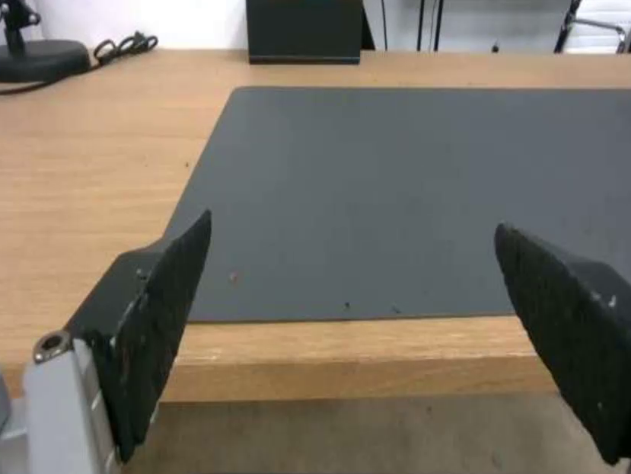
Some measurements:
* **farther item, point (30, 81) vs point (147, 124):** point (30, 81)
* **camera distance point (159, 463) minus point (229, 19) (metres):** 0.246
* **point (493, 161) distance from lens (metres):** 0.360
* **camera distance difference point (476, 74) vs point (119, 359) (metres):** 0.528
* **estimated 3D distance, point (147, 124) to point (493, 161) (metres):** 0.384
* **measured distance point (476, 74) to point (229, 19) (metres):** 0.480
* **Euclidean point (119, 359)–point (30, 81) (metres):** 0.643
